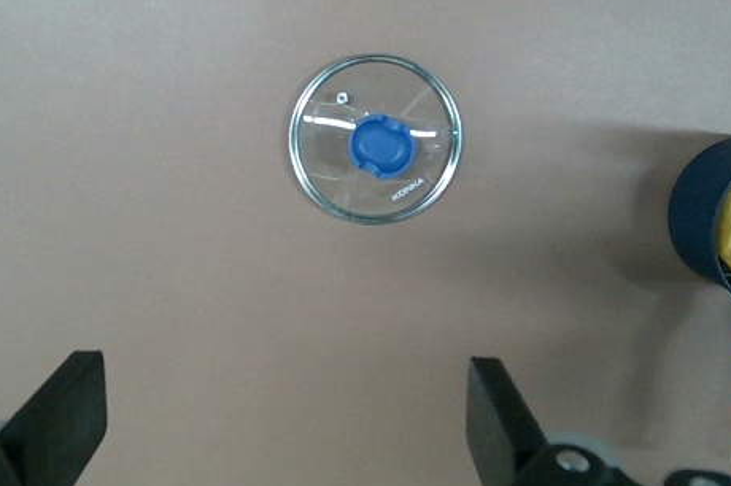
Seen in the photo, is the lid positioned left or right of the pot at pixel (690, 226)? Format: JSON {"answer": "left"}
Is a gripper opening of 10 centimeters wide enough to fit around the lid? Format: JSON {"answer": false}
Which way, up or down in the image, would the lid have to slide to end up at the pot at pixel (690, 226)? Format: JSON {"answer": "down"}
